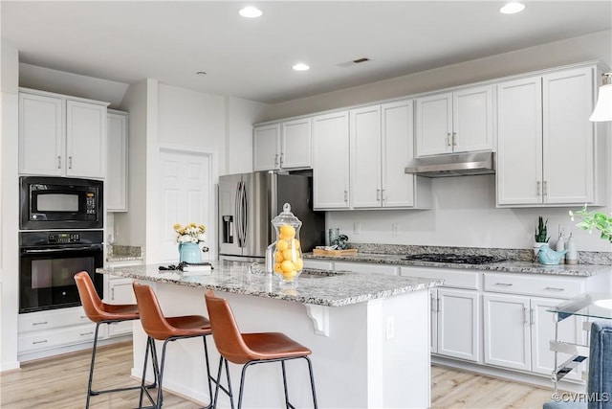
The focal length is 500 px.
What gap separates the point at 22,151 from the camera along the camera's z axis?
4.39 metres

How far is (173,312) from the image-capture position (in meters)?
3.58

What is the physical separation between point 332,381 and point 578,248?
2.54 metres

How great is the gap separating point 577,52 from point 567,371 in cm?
275

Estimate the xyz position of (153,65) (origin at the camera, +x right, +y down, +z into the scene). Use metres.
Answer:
(-1.43, -1.30, 4.69)

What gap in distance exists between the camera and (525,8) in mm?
3375

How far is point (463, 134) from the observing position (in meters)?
4.28

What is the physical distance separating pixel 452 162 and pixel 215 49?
223 centimetres

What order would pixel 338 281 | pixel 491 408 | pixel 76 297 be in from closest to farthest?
pixel 338 281 → pixel 491 408 → pixel 76 297

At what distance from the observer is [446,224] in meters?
4.72

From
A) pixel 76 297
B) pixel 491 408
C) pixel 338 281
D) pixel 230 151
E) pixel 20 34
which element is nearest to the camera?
pixel 338 281

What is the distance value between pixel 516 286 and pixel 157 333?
2567mm

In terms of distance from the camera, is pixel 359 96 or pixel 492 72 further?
pixel 359 96

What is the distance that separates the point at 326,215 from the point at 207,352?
2.85 m

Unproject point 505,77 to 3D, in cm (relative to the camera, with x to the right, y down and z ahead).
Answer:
(166, -106, 417)

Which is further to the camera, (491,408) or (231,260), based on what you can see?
(231,260)

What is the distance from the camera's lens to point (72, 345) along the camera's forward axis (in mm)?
4672

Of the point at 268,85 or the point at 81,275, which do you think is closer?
the point at 81,275

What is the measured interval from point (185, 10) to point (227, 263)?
187cm

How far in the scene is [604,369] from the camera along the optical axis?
146 cm

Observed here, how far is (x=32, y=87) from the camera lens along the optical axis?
16.2 ft

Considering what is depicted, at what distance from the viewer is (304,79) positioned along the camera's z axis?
205 inches

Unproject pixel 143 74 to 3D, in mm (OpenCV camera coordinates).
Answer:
(-1608, -1290, 4969)
